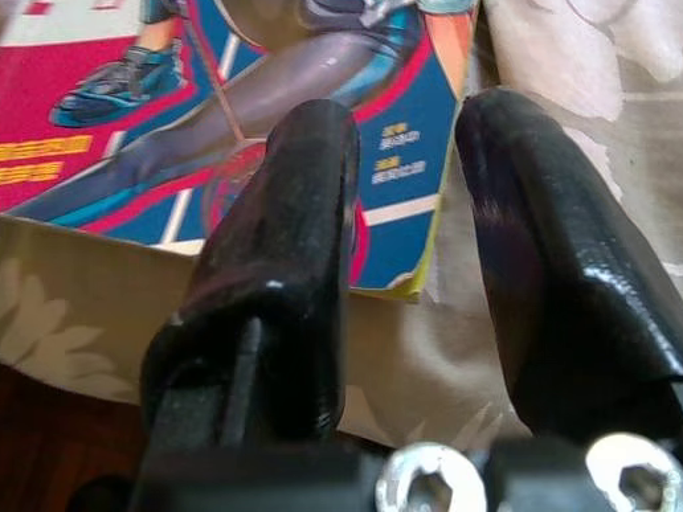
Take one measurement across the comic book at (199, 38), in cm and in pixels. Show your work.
Real size ≈ 14.4 cm
Edge pixels: (21, 4), (460, 89)
Size in pixels = sqrt((460 - 21)^2 + (89 - 4)^2) = 447 px
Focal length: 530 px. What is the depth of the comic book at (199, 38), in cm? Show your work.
Depth = focal length * real size / size in pixels = 530 * 14.4 / 447 = 17.1 cm
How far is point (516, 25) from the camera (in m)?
0.17
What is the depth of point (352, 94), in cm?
16.0
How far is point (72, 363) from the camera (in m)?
0.18
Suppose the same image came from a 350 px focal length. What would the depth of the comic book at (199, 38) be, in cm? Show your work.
Depth = focal length * real size / size in pixels = 350 * 14.4 / 447 = 11.3 cm
